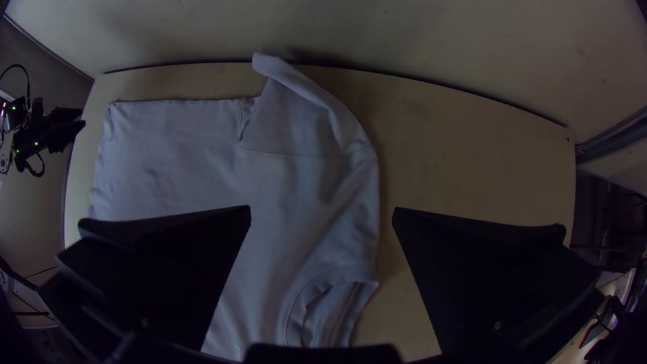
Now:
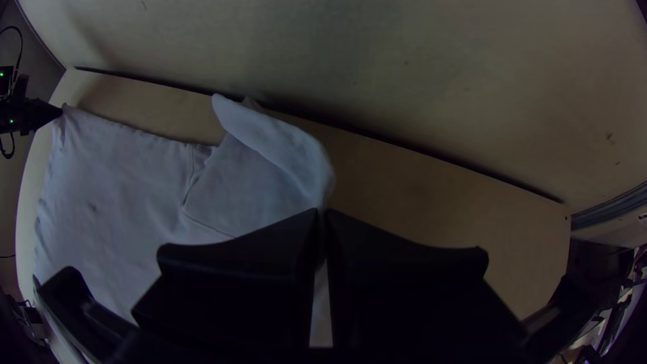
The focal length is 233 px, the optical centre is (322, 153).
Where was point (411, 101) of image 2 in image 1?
[401, 40]
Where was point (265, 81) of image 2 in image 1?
[289, 43]
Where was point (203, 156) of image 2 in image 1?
[249, 105]
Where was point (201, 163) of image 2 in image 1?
[248, 111]
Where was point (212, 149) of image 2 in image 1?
[255, 99]
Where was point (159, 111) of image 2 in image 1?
[204, 82]
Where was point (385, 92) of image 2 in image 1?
[380, 36]
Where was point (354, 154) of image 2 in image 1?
[365, 86]
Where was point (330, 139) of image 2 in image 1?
[346, 77]
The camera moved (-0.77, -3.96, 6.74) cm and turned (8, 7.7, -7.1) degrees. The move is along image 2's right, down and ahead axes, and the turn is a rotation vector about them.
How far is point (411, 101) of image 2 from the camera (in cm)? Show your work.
In image 1: (401, 40)
Lens distortion: too large to triangulate
Depth: about 19.2 cm
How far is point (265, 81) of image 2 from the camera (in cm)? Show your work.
In image 1: (289, 43)
Lens distortion: too large to triangulate
Depth: about 23.3 cm
